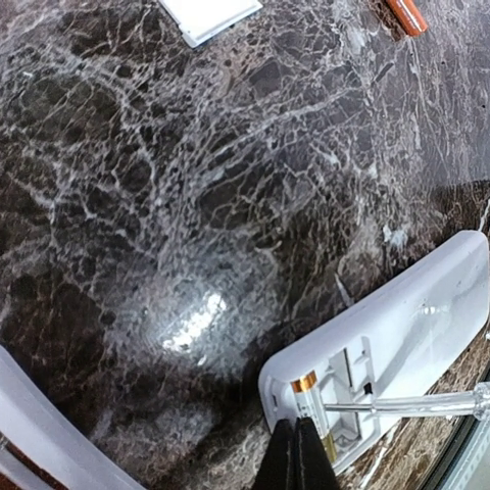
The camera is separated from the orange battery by thirteen centimetres.
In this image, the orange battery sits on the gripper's right.
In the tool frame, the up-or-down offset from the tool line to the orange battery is twelve centimetres up.
